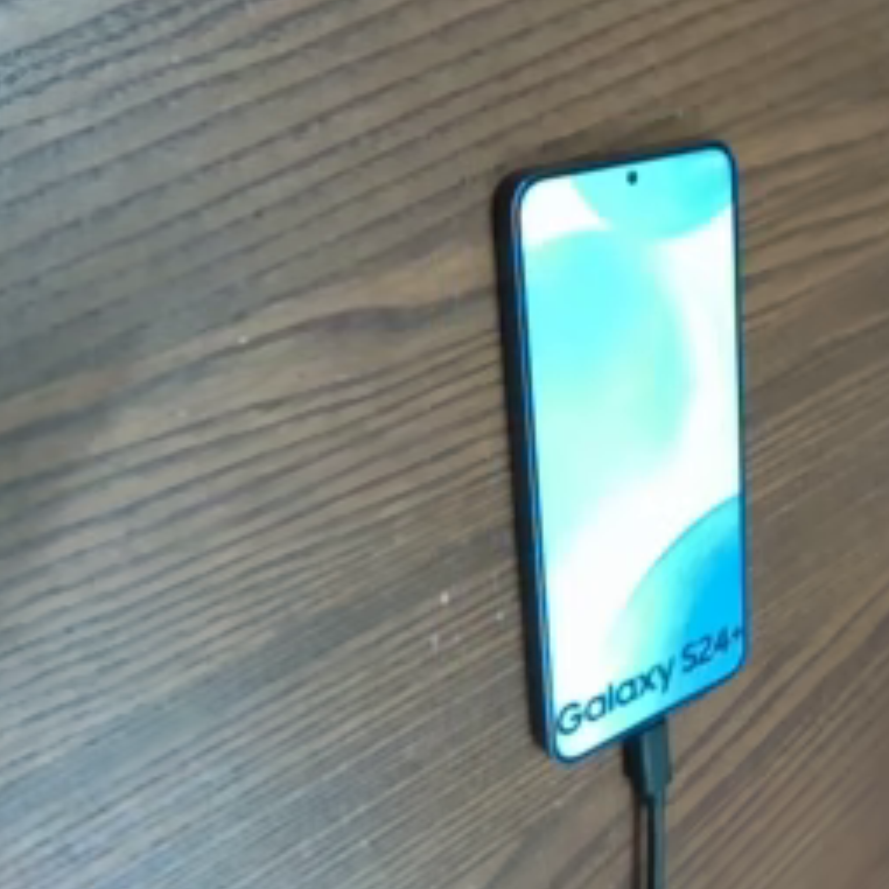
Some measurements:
Measure the phone located at (621, 229) for me, longest side. approximately 15.6 centimetres
